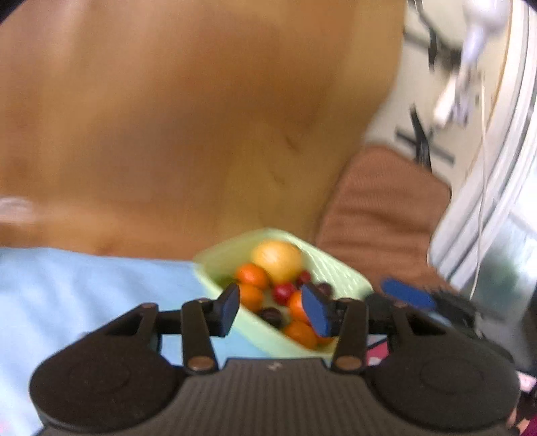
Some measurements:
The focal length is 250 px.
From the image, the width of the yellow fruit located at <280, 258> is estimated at 2.5 inches.
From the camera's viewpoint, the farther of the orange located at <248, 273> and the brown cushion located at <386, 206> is the brown cushion.
